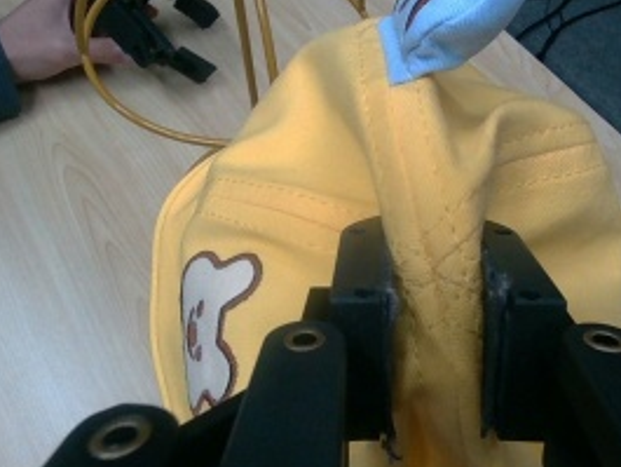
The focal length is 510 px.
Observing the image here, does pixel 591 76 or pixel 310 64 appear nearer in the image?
pixel 310 64

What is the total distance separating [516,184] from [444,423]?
0.235 feet

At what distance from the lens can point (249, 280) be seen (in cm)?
12.3

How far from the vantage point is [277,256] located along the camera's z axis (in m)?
0.124

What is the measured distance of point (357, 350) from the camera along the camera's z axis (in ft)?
0.260

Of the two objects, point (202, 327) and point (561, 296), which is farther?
point (202, 327)

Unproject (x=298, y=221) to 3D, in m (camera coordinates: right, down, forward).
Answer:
(-0.002, -0.003, 0.126)

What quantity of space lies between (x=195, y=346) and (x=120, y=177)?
36.7 cm

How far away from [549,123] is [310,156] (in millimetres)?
65

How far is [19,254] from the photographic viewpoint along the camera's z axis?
0.428m

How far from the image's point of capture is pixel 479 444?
3.44 inches

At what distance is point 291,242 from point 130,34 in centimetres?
40.7

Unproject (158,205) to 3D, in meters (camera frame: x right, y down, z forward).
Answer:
(-0.127, -0.024, 0.450)

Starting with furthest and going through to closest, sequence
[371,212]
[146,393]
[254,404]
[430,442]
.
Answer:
[146,393], [371,212], [430,442], [254,404]

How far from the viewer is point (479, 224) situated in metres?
0.093

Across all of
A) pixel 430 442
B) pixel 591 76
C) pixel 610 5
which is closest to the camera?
pixel 430 442

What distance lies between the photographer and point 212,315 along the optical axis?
0.125 metres

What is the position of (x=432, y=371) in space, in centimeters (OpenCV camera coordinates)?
(2.2, 2.5, 8.9)

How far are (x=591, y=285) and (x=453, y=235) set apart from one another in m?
0.073

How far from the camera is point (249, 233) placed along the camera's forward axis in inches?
5.12

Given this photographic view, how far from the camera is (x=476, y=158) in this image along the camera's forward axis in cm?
10.1

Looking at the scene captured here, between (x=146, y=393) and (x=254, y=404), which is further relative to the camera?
(x=146, y=393)

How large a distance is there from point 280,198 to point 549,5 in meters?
1.740
